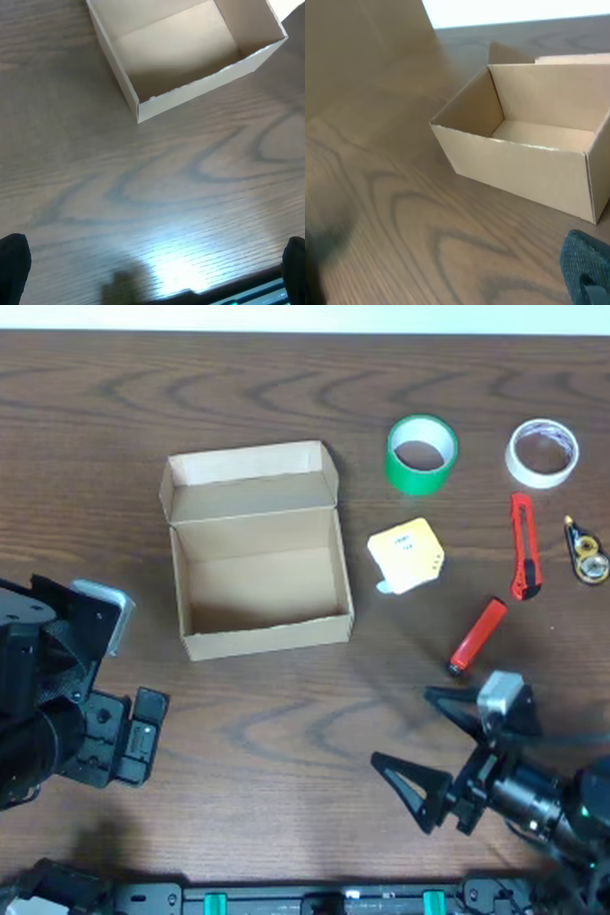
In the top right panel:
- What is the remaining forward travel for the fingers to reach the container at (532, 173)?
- ~172 millimetres
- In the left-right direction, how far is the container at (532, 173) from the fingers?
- Right 104 millimetres
